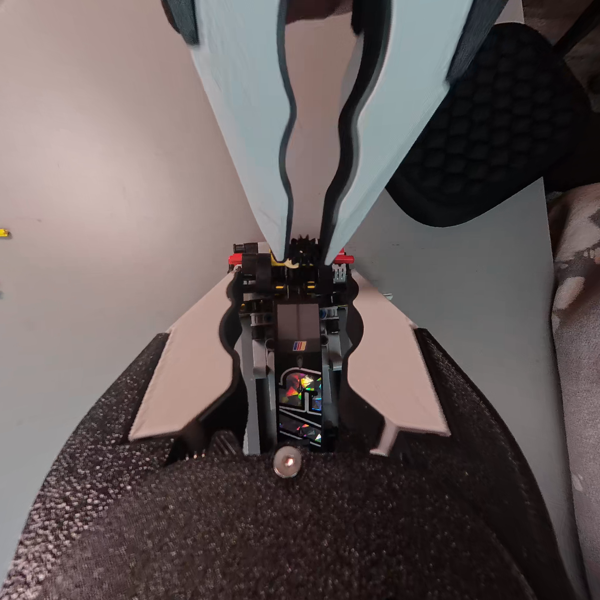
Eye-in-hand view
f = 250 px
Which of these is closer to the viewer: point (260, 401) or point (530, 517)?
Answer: point (530, 517)
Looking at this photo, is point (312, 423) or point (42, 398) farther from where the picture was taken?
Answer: point (42, 398)
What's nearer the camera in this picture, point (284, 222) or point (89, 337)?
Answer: point (284, 222)
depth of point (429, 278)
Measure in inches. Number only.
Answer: 7.6
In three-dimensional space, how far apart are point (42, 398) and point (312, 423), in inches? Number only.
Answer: 6.9
